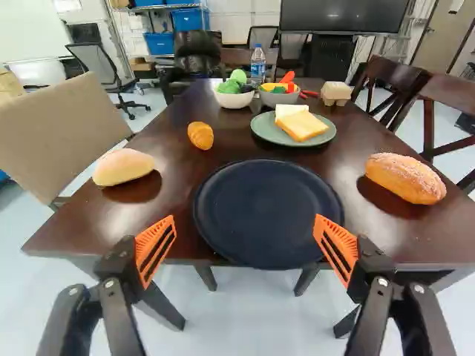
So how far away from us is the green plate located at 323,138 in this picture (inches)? 19.5
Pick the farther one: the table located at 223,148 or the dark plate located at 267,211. table
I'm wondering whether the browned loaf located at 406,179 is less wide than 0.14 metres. yes
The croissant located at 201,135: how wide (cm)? 6.8
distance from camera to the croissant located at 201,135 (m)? 0.466
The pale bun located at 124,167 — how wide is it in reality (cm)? 6.6
